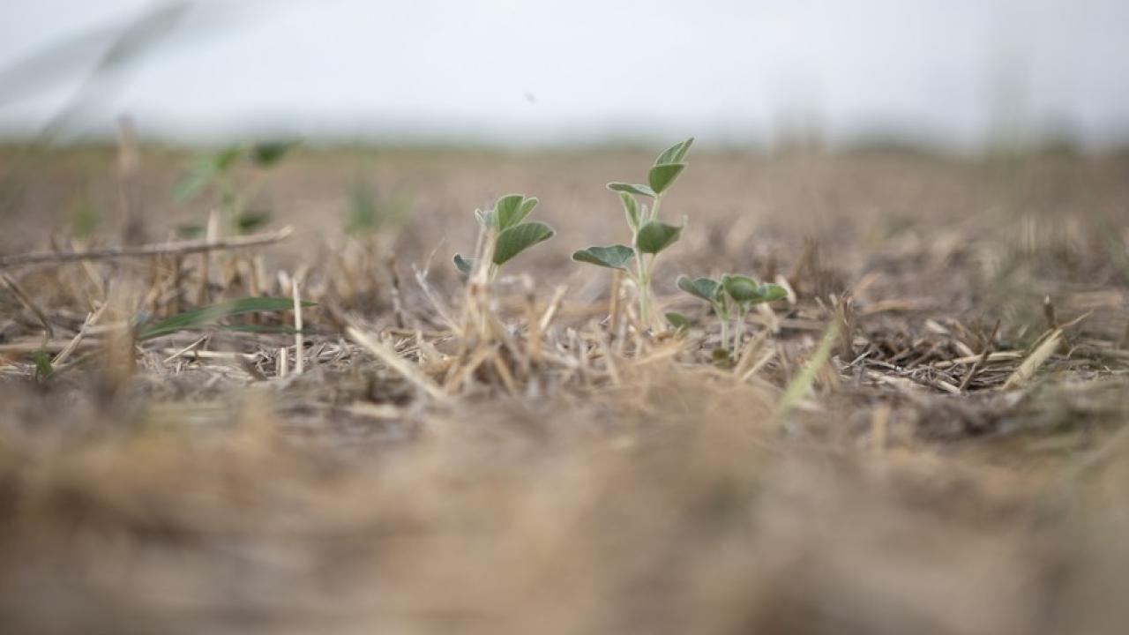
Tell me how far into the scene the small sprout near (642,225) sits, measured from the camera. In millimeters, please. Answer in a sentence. The picture puts the small sprout near (642,225) at a depth of 489 mm.
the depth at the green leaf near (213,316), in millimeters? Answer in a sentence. Measured from the camera, the green leaf near (213,316) is 492 mm away.
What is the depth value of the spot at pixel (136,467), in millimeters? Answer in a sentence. Relative to the camera, the spot at pixel (136,467) sits at a depth of 329 mm.
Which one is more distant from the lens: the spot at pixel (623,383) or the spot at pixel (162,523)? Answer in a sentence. Checking the spot at pixel (623,383) against the spot at pixel (162,523), the farther from the camera turns out to be the spot at pixel (623,383).
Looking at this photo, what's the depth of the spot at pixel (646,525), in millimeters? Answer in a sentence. From the viewpoint of this photo, the spot at pixel (646,525) is 318 mm away.
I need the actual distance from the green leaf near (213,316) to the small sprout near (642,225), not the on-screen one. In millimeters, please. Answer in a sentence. The straight-line distance between the green leaf near (213,316) and the small sprout near (642,225) is 229 mm.
